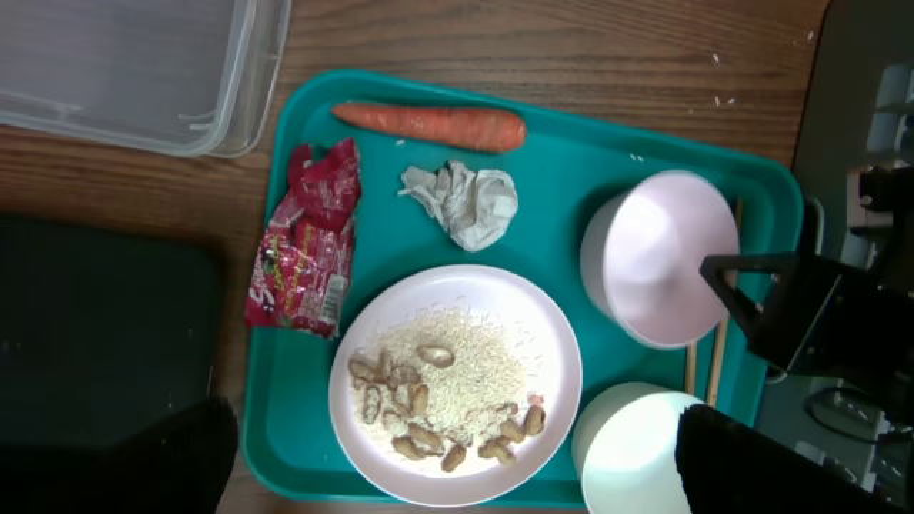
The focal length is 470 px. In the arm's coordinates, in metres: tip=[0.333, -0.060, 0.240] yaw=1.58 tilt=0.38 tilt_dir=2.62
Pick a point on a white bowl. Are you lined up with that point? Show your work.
White bowl: pixel (664, 226)
Spot straight below the gripper: (388, 262)
Offset right in the picture ≈ 0.206 m
Offset up in the picture ≈ 0.027 m
Picture right, in the arm's axes = (cos(yaw), sin(yaw)) = (cos(1.58), sin(1.58)) = (-0.009, 1.000)
Picture up, in the arm's axes = (-sin(yaw), cos(yaw)) = (-1.000, -0.009)
Move = offset right × picture right + offset up × picture up = 0.206 × (-0.009, 1.000) + 0.027 × (-1.000, -0.009) = (-0.029, 0.206) m
New position = tip + move = (0.333, -0.060) + (-0.029, 0.206) = (0.304, 0.146) m
Length of the move = √((-0.029)² + 0.206²) = 0.208 m
Lined up (within 0.02 m)? 0.208 ≥ 0.02, so no
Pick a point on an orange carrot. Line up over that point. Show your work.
Orange carrot: pixel (477, 129)
Spot straight below the gripper: (388, 262)
Offset right in the picture ≈ 0.058 m
Offset up in the picture ≈ 0.091 m
Picture right, in the arm's axes = (cos(yaw), sin(yaw)) = (cos(1.58), sin(1.58)) = (-0.009, 1.000)
Picture up, in the arm's axes = (-sin(yaw), cos(yaw)) = (-1.000, -0.009)
Move = offset right × picture right + offset up × picture up = 0.058 × (-0.009, 1.000) + 0.091 × (-1.000, -0.009) = (-0.092, 0.057) m
New position = tip + move = (0.333, -0.060) + (-0.092, 0.057) = (0.241, -0.003) m
Length of the move = √((-0.092)² + 0.057²) = 0.108 m
Already lined up (within 0.02 m)? 0.108 ≥ 0.02, so no
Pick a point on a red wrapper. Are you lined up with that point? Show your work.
Red wrapper: pixel (303, 264)
Spot straight below the gripper: (388, 262)
Offset right in the picture ≈ -0.056 m
Offset up in the picture ≈ 0.003 m
Picture right, in the arm's axes = (cos(yaw), sin(yaw)) = (cos(1.58), sin(1.58)) = (-0.009, 1.000)
Picture up, in the arm's axes = (-sin(yaw), cos(yaw)) = (-1.000, -0.009)
Move = offset right × picture right + offset up × picture up = -0.056 × (-0.009, 1.000) + 0.003 × (-1.000, -0.009) = (-0.002, -0.056) m
New position = tip + move = (0.333, -0.060) + (-0.002, -0.056) = (0.331, -0.116) m
Length of the move = √((-0.002)² + (-0.056)²) = 0.056 m
Lined up (within 0.02 m)? 0.056 ≥ 0.02, so no
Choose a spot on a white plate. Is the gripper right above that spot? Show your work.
White plate: pixel (483, 290)
Spot straight below the gripper: (388, 262)
Offset right in the picture ≈ 0.068 m
Offset up in the picture ≈ -0.021 m
Picture right, in the arm's axes = (cos(yaw), sin(yaw)) = (cos(1.58), sin(1.58)) = (-0.009, 1.000)
Picture up, in the arm's axes = (-sin(yaw), cos(yaw)) = (-1.000, -0.009)
Move = offset right × picture right + offset up × picture up = 0.068 × (-0.009, 1.000) + (-0.021) × (-1.000, -0.009) = (0.020, 0.068) m
New position = tip + move = (0.333, -0.060) + (0.020, 0.068) = (0.353, 0.008) m
Length of the move = √(0.020² + 0.068²) = 0.071 m
Lined up (within 0.02 m)? 0.071 ≥ 0.02, so no
